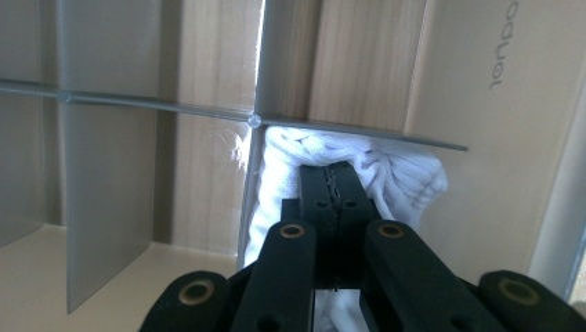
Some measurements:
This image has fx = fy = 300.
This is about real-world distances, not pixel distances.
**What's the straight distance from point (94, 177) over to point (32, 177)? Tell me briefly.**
About 6.8cm, straight-line.

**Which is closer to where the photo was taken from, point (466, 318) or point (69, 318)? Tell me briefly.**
Point (466, 318), it seems.

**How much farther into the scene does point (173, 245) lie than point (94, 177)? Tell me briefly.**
by 4.4cm

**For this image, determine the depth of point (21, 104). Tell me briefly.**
About 13.2cm from the camera.

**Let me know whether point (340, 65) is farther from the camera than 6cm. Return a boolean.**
true

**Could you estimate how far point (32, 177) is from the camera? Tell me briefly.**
The depth is 14.3cm.

